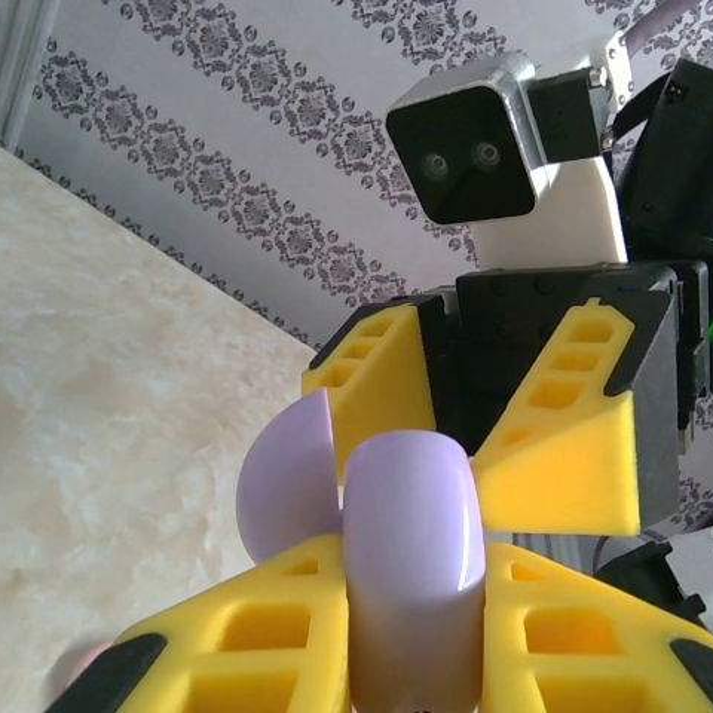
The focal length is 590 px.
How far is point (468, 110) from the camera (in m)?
0.159
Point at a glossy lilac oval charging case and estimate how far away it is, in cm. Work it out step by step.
Location: (413, 538)
Endpoints: (346, 571), (483, 571)
Apparent size = 483 - 346 = 137 px
Physical size ≈ 1.8 cm
Depth = focal length × physical size / apparent size = 590 × 1.8 / 137 = 7.8 cm
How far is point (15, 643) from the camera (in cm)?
29.8
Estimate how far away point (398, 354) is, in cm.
17.9
